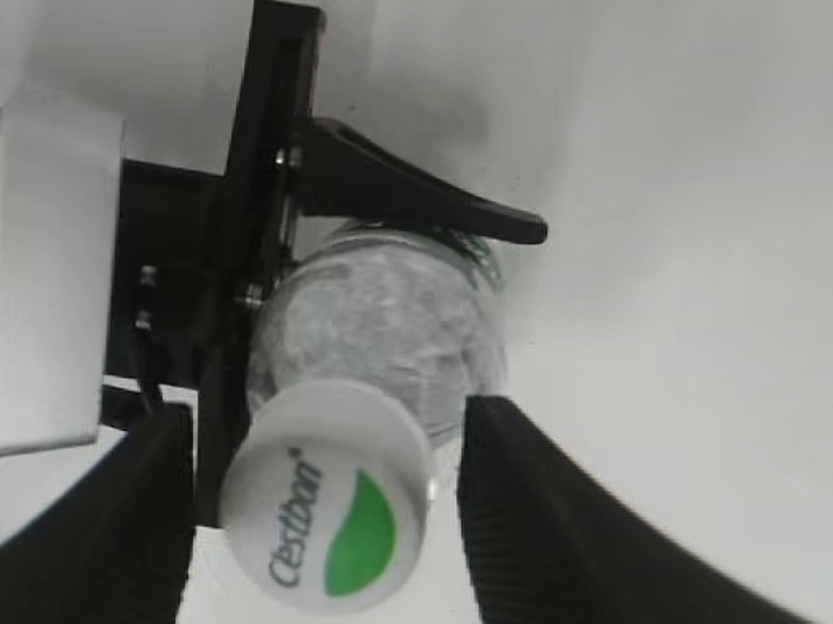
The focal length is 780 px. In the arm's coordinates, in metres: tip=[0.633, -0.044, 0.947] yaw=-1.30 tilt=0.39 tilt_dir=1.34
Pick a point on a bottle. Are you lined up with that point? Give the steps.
Bottle: pixel (375, 340)
Spot straight below the gripper: (328, 455)
Offset right in the image ≈ -0.004 m
Offset up in the image ≈ 0.005 m
Image right, in the arm's axes = (cos(yaw), sin(yaw)) = (cos(-1.30), sin(-1.30)) = (0.267, -0.964)
Image up, in the arm's axes = (-sin(yaw), cos(yaw)) = (0.964, 0.267)
Move = offset right × image right + offset up × image up = -0.004 × (0.267, -0.964) + 0.005 × (0.964, 0.267) = (0.004, 0.005) m
New position = tip + move = (0.633, -0.044) + (0.004, 0.005) = (0.637, -0.039) m
Length of the move = √(0.004² + 0.005²) = 0.006 m
Lined up (within 0.02 m)? 0.006 < 0.02, so yes
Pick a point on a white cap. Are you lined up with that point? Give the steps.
White cap: pixel (326, 487)
Spot straight below the gripper: (328, 455)
Offset right in the image ≈ 0.005 m
Offset up in the image ≈ 0.003 m
Image right, in the arm's axes = (cos(yaw), sin(yaw)) = (cos(-1.30), sin(-1.30)) = (0.267, -0.964)
Image up, in the arm's axes = (-sin(yaw), cos(yaw)) = (0.964, 0.267)
Move = offset right × image right + offset up × image up = 0.005 × (0.267, -0.964) + 0.003 × (0.964, 0.267) = (0.004, -0.004) m
New position = tip + move = (0.633, -0.044) + (0.004, -0.004) = (0.637, -0.048) m
Length of the move = √(0.004² + (-0.004)²) = 0.006 m
Lined up (within 0.02 m)? 0.006 < 0.02, so yes
